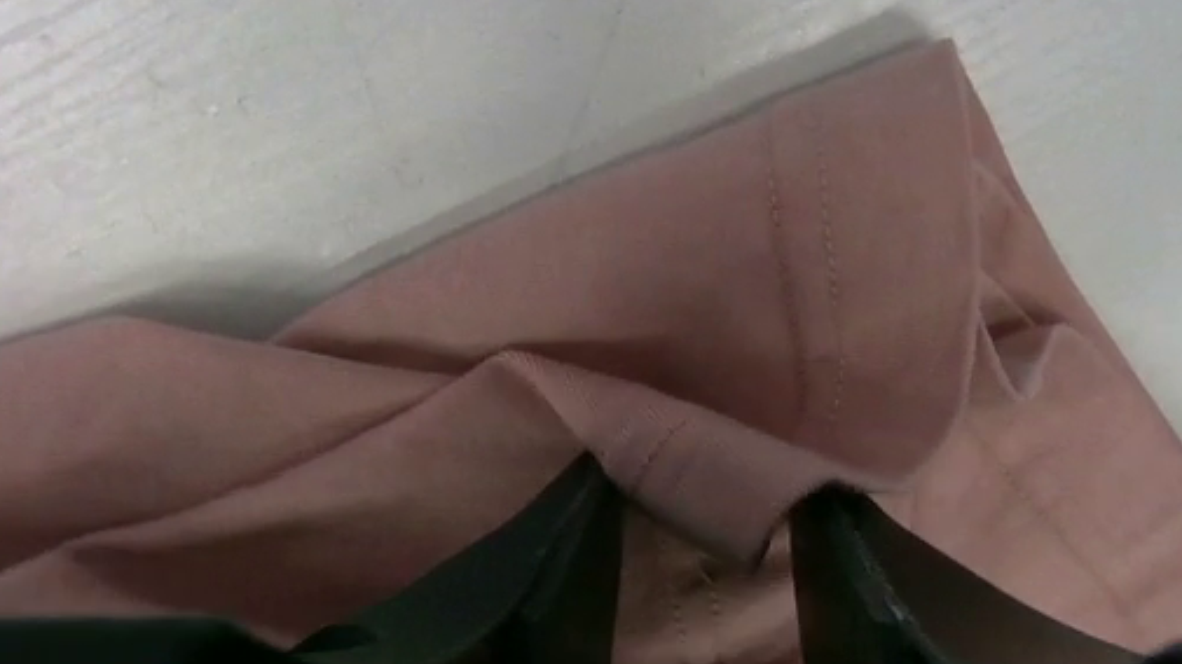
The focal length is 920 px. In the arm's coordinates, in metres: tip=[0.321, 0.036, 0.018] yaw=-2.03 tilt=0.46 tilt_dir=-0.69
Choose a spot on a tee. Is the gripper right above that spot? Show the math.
Tee: at (766, 251)
Going straight down, the gripper lands at: (705, 469)
Gap right in the image ≈ 0.010 m
Gap up in the image ≈ 0.037 m
Image right, in the arm's axes = (cos(yaw), sin(yaw)) = (cos(-2.03), sin(-2.03)) = (-0.443, -0.896)
Image up, in the arm's axes = (-sin(yaw), cos(yaw)) = (0.896, -0.443)
Move = gap right × image right + gap up × image up = 0.010 × (-0.443, -0.896) + 0.037 × (0.896, -0.443) = (0.029, -0.025) m
Target = tip + move = (0.321, 0.036) + (0.029, -0.025) = (0.350, 0.011) m
Distance to move = √(0.029² + (-0.025)²) = 0.038 m
Lined up (within 0.02 m)? 0.038 ≥ 0.02, so no
